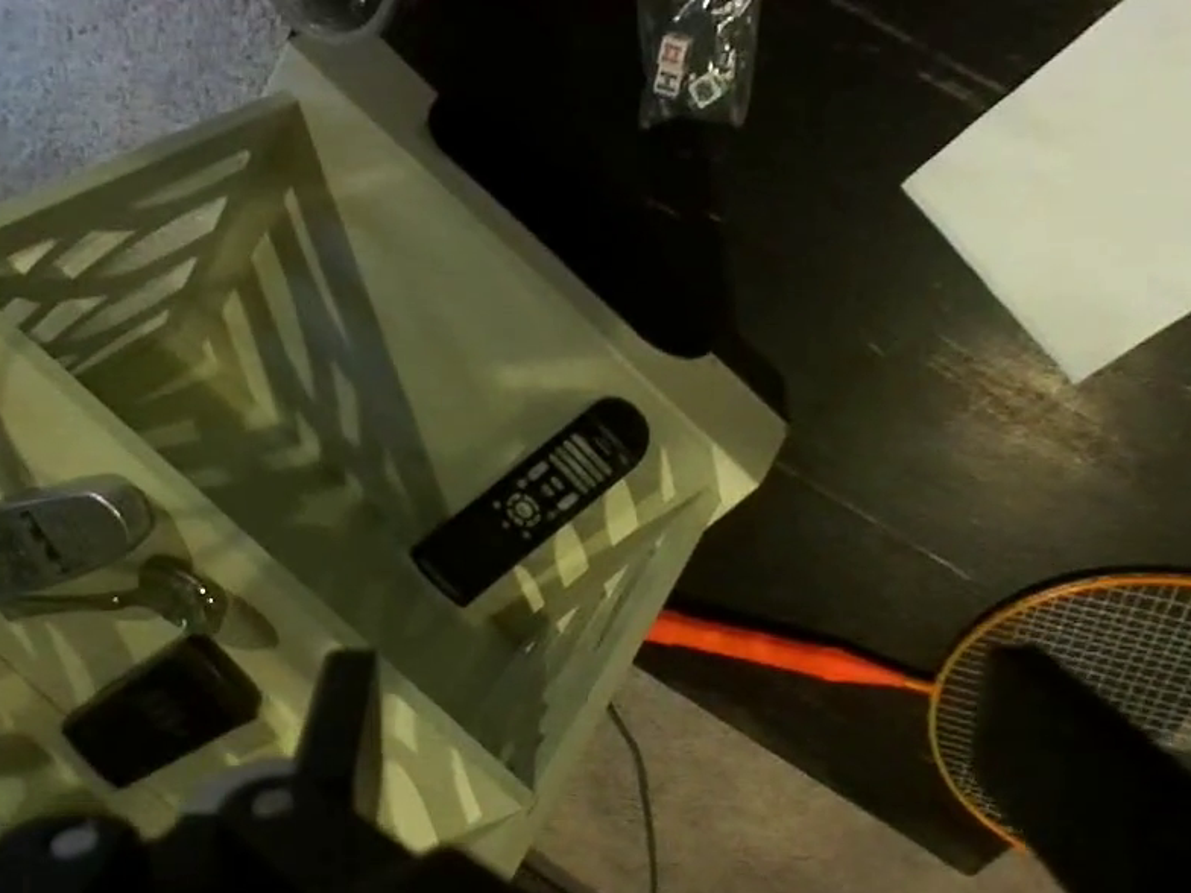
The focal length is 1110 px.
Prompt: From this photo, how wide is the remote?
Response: About 5 centimeters

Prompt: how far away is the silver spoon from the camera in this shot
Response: About 53 centimeters

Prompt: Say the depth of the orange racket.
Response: About 78 centimeters

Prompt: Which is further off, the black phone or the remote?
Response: The remote

